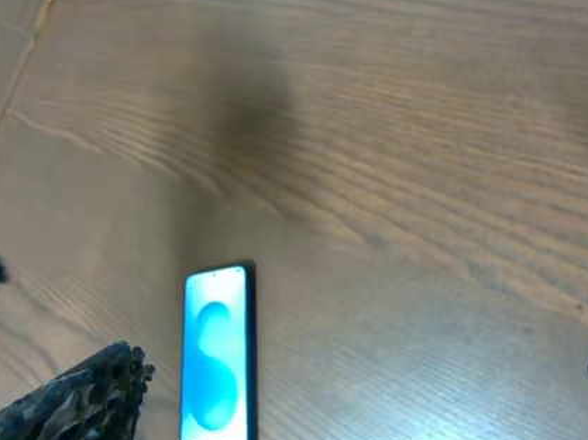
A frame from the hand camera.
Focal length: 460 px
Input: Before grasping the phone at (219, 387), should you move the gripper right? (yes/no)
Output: no
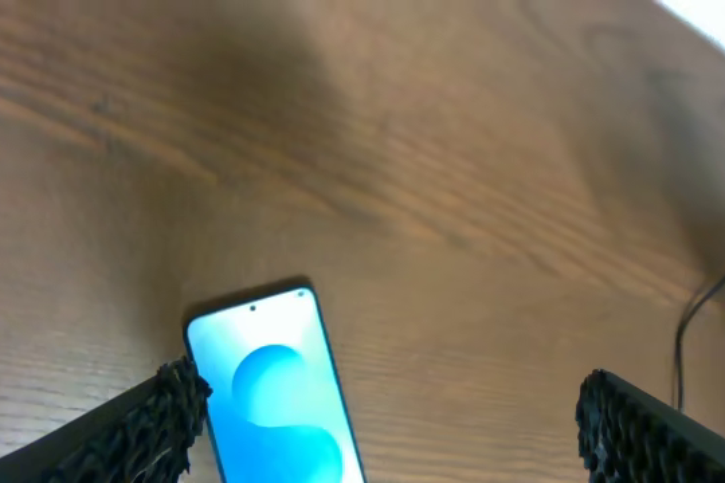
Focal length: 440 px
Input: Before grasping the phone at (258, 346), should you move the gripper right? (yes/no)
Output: no
